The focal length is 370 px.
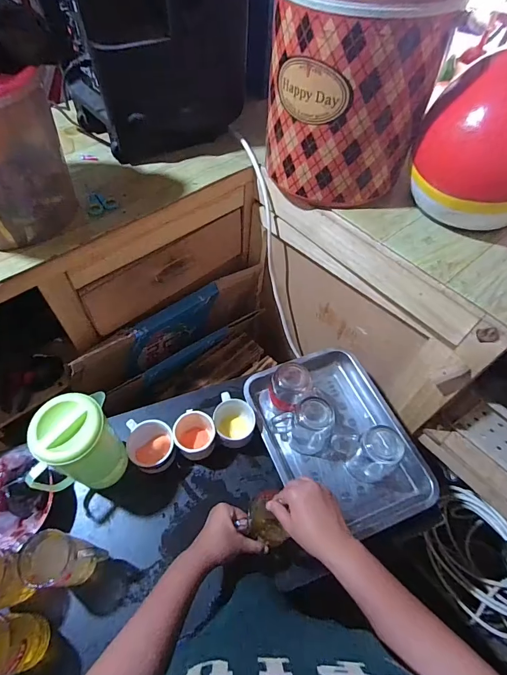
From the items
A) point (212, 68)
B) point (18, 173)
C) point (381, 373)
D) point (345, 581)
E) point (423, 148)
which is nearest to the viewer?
point (345, 581)

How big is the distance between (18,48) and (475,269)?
73.9 centimetres

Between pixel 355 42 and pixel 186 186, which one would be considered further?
pixel 186 186

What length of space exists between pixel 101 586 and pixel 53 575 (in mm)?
136

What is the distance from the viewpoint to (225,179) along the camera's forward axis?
0.761 meters

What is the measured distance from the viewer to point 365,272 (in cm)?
70.7

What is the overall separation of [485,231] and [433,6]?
36.2 cm

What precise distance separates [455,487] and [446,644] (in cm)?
59.5

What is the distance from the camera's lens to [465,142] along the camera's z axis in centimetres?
57.4

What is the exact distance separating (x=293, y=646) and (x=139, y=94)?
0.826 metres

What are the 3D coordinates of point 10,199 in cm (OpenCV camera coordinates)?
(-38.7, -21.9, 56.1)

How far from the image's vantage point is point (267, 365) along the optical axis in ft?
3.278

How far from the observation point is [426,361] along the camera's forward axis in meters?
0.746

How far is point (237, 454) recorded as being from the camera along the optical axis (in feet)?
2.409

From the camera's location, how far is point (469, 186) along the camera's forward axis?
0.604 metres

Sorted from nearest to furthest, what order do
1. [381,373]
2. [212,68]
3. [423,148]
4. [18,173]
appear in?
[18,173] → [423,148] → [212,68] → [381,373]

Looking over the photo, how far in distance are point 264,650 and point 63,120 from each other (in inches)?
43.03

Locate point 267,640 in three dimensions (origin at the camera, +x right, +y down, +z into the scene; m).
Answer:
(0.011, 0.262, 0.325)

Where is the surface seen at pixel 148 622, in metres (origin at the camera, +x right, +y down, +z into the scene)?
(-0.124, 0.334, 0.431)

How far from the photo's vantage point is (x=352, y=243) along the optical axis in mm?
694

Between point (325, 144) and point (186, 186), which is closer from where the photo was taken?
point (325, 144)

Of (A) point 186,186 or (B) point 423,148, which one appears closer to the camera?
(B) point 423,148

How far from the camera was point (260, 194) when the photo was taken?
2.683 feet
